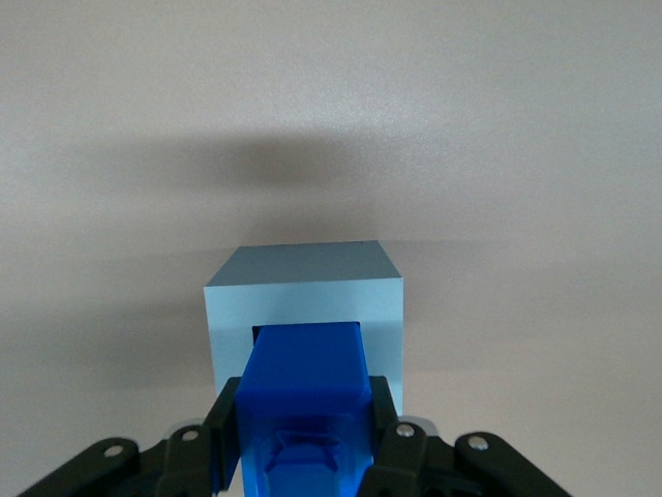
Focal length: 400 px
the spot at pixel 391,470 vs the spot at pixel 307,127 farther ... The spot at pixel 307,127
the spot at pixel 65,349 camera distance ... 270 mm
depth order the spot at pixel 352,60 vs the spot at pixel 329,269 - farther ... The spot at pixel 352,60
